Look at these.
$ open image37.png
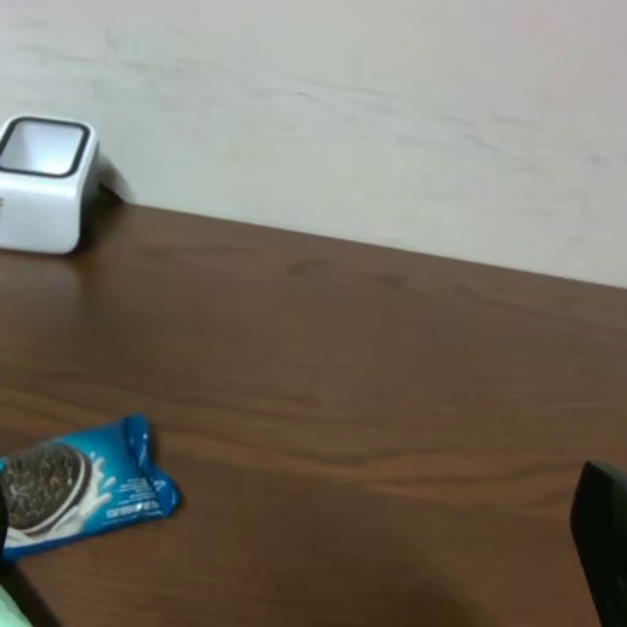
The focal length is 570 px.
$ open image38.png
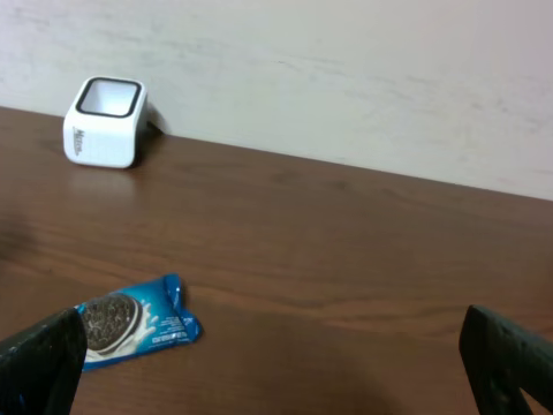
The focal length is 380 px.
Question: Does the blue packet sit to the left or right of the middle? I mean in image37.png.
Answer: left

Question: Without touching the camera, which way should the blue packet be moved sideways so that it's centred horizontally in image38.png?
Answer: right

